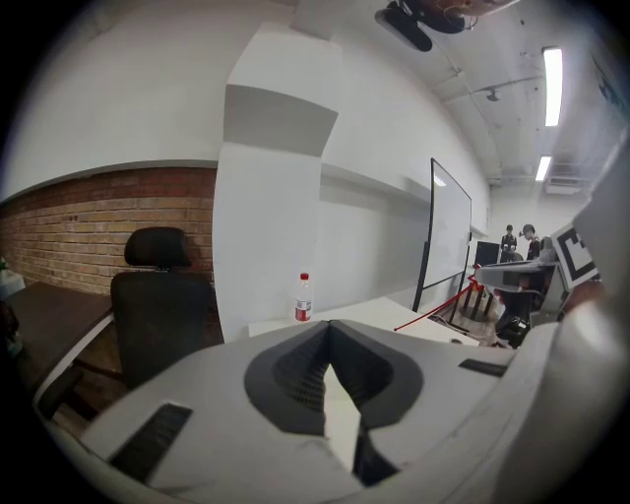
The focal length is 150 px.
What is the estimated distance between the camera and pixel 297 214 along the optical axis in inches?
22.77

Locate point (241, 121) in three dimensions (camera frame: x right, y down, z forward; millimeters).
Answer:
(-265, -440, 381)

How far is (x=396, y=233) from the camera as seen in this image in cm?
111.7

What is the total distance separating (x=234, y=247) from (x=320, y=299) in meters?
0.595

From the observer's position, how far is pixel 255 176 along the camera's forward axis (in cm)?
49.0

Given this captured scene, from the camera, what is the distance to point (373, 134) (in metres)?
0.719

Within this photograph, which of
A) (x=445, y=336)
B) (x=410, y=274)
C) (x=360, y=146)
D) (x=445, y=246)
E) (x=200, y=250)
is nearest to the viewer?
(x=445, y=336)

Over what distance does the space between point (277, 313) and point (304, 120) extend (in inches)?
30.25

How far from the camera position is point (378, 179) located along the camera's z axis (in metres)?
0.771

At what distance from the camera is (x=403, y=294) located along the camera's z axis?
51.48 inches

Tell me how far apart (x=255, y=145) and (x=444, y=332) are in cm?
110.0

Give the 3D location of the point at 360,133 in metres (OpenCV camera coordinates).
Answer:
(0.230, -0.641, 0.680)

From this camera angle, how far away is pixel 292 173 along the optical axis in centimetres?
54.5

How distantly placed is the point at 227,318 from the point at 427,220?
181.2cm

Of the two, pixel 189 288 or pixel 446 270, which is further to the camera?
pixel 446 270

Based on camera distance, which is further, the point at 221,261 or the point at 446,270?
the point at 446,270

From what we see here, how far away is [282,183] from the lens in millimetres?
535

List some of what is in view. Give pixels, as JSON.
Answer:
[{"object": "stick", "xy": [451, 300]}, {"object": "water bottle", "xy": [304, 298]}]
